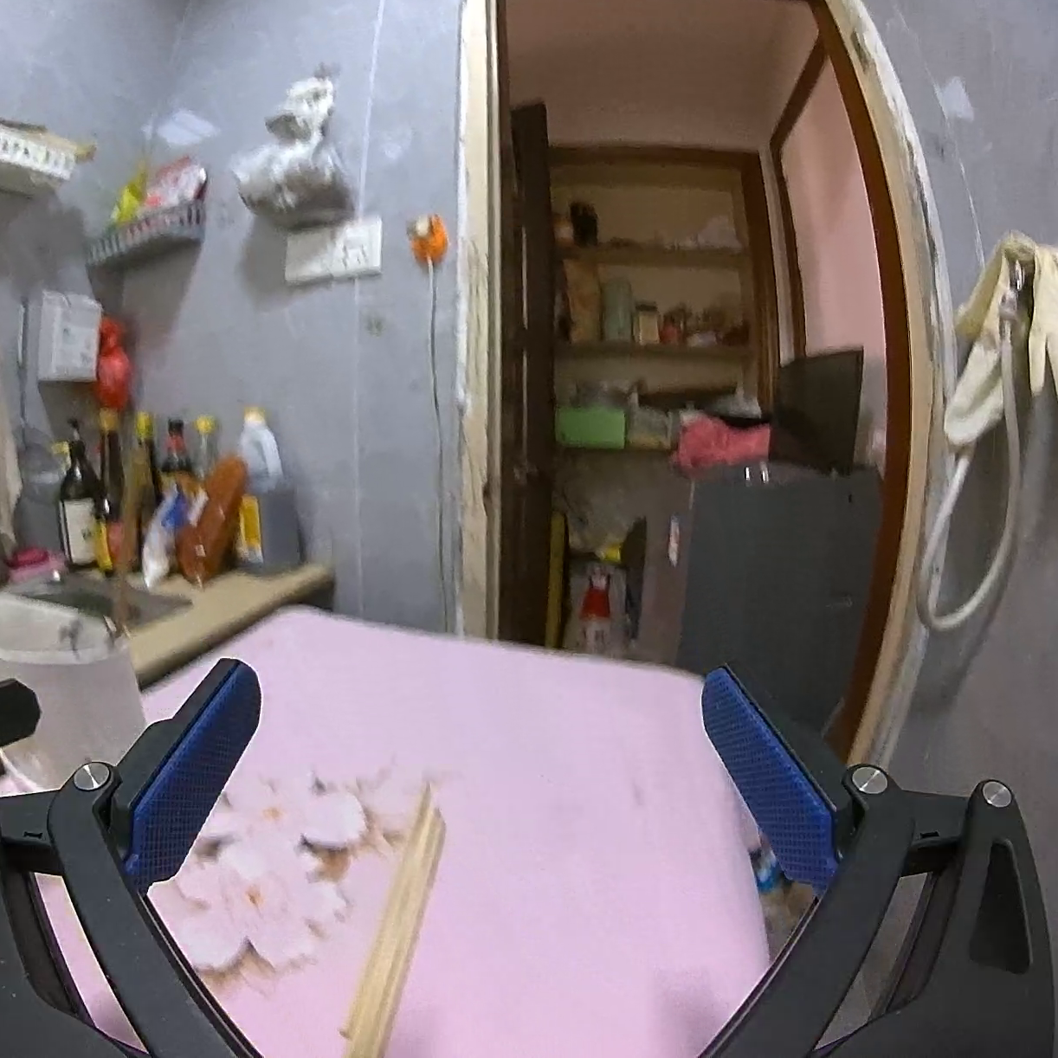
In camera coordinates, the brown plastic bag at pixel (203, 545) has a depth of 71.6 centimeters.
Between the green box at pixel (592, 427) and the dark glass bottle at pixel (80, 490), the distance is 155.9 centimeters.
